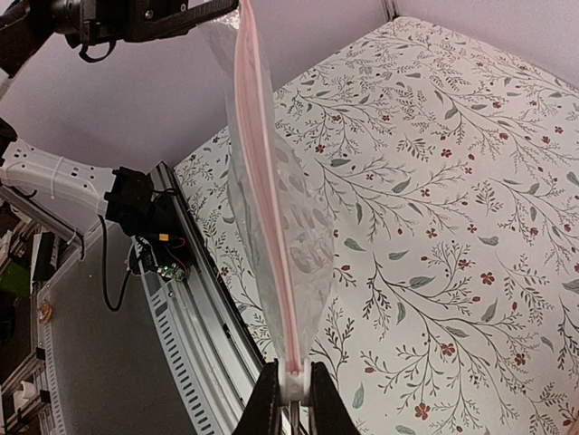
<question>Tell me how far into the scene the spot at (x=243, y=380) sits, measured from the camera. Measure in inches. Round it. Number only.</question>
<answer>14</answer>
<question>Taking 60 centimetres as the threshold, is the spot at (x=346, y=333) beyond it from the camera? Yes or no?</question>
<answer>no</answer>
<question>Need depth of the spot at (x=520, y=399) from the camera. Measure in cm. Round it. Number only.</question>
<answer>22</answer>
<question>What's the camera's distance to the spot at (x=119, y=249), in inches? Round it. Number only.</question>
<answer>23</answer>
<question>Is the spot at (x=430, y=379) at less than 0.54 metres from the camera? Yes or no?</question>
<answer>yes</answer>
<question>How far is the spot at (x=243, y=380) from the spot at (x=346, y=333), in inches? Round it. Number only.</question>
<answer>6</answer>
